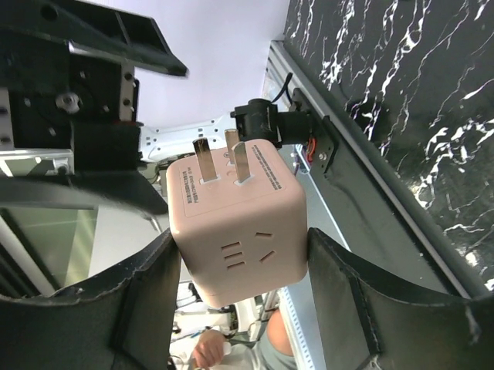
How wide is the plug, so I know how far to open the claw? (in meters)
0.05

